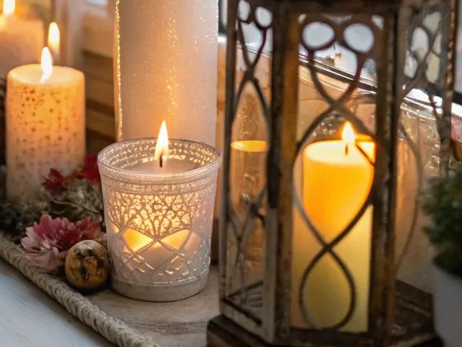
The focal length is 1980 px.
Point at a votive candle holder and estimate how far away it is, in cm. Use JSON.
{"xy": [159, 216], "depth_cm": 104.3}
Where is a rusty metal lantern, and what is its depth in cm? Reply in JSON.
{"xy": [336, 122], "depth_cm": 102.4}
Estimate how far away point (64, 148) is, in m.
1.164
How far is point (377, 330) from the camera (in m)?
0.952
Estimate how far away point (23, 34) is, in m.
1.254
